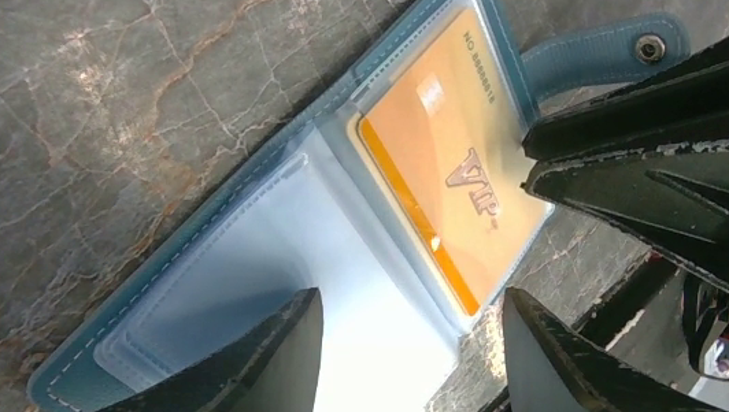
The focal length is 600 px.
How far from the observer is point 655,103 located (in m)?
0.172

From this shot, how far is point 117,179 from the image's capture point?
0.412 feet

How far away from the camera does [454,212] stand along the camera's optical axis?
181 millimetres

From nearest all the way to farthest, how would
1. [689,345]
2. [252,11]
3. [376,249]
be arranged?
[252,11] < [376,249] < [689,345]

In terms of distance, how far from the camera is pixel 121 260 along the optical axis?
0.129 m

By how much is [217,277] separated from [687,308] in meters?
0.322

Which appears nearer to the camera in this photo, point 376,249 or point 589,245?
point 376,249

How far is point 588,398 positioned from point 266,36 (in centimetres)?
10.5

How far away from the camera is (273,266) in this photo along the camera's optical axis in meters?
0.141

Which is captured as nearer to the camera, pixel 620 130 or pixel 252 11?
pixel 252 11

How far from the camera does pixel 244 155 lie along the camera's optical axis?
0.143 metres

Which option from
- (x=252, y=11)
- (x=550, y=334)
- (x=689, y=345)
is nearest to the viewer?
(x=550, y=334)

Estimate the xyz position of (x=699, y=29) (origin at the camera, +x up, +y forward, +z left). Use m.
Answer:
(0.090, 0.289, -0.170)

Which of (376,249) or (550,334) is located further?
(376,249)

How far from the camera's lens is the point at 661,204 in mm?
177

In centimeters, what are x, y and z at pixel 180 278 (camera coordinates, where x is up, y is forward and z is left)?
(-1.6, 13.0, 3.9)

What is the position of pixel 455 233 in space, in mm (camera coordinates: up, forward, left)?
(-9, 183, -29)

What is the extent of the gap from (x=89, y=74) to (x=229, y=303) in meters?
0.055

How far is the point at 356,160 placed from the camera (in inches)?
5.96

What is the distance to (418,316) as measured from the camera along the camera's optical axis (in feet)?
0.587

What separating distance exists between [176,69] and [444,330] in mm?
112

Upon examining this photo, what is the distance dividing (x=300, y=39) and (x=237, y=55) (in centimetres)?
1.7

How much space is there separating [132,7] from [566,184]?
4.91 inches
